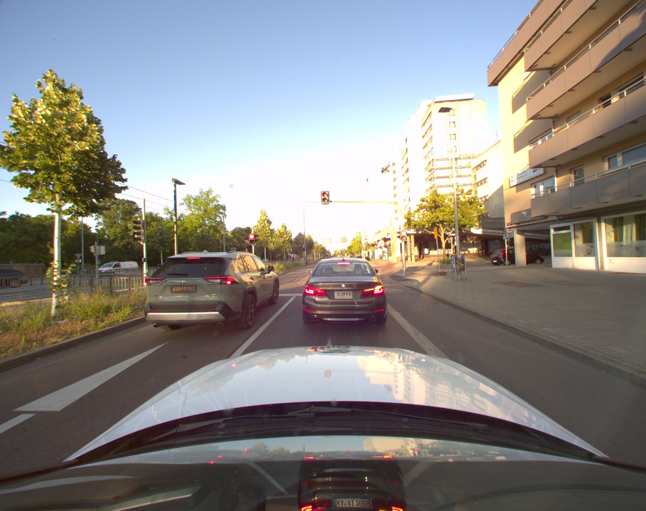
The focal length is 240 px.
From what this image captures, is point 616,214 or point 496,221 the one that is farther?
point 496,221

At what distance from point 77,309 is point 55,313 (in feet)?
3.74

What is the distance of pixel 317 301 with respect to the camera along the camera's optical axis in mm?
4695

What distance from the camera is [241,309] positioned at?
4.84m

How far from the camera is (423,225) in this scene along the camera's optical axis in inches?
1421

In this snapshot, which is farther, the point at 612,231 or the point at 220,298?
the point at 612,231

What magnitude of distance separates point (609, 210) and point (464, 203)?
1975cm

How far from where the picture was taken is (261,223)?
2585cm

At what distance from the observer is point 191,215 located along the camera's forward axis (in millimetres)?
68029

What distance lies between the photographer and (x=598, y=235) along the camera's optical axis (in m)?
11.9

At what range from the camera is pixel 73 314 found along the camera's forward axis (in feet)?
19.8

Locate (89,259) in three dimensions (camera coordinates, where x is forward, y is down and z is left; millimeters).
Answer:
(57850, 1360, 57076)

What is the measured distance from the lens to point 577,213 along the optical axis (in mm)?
12757

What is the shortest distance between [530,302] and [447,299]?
6.48 ft

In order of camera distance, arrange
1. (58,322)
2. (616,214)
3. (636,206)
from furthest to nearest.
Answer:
(616,214) → (636,206) → (58,322)

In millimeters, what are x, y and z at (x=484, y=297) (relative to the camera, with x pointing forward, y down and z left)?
(7417, 1297, -4818)

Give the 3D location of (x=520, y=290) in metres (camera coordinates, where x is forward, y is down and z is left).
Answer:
(8.01, 1.19, -6.39)

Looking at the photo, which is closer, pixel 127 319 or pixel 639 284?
pixel 127 319

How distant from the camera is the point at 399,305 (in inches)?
286

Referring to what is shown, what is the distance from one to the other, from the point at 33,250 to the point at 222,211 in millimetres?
41937

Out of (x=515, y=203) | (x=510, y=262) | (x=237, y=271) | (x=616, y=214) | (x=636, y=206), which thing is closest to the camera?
(x=237, y=271)

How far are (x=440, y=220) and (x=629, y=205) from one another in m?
21.3

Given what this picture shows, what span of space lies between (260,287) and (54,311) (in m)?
5.59
